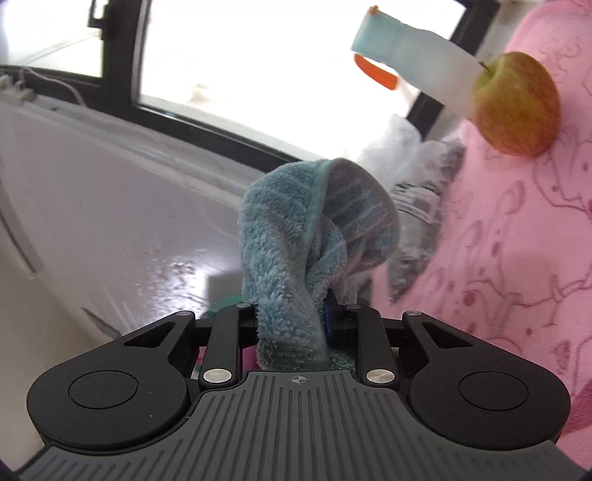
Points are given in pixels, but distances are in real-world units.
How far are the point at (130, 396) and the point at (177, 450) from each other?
1.9 cm.

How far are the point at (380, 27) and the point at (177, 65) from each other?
45.1 cm.

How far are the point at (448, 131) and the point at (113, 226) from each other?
81.3 cm.

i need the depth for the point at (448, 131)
32.3 cm.

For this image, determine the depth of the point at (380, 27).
19.3 cm.

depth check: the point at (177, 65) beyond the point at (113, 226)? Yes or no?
No.

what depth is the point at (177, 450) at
3.4 cm.

